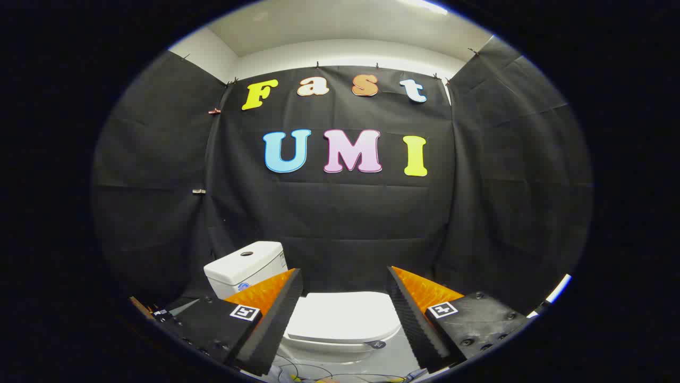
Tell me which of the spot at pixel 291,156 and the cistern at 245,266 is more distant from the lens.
The spot at pixel 291,156
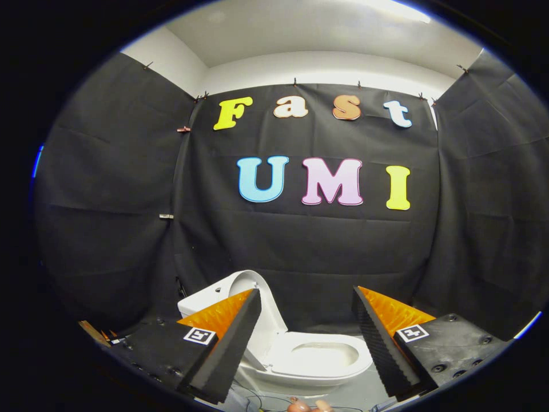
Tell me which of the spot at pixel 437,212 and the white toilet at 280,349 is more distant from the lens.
The spot at pixel 437,212
